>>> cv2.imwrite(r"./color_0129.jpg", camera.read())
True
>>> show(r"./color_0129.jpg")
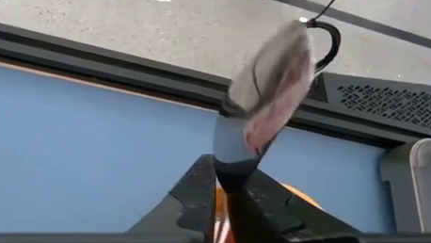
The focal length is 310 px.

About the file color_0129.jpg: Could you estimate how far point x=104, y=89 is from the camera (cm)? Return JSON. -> {"result_cm": 20.8}
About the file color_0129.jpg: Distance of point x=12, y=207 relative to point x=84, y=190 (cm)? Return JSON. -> {"result_cm": 4.1}
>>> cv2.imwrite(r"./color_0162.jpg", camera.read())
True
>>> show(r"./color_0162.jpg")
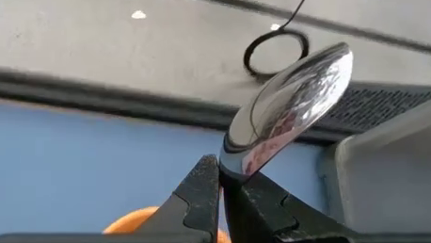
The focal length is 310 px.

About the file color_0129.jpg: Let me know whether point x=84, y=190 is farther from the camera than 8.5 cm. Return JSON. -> {"result": true}
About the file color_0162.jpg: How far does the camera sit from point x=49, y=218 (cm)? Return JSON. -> {"result_cm": 20.6}
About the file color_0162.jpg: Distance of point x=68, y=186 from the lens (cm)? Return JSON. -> {"result_cm": 21.8}
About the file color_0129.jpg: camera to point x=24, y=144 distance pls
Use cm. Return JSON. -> {"result_cm": 18.1}
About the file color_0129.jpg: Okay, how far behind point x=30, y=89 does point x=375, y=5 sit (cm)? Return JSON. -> {"result_cm": 146.2}
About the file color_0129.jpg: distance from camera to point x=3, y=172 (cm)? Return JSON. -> {"result_cm": 17.2}
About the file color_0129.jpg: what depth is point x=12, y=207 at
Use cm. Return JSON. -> {"result_cm": 16.8}
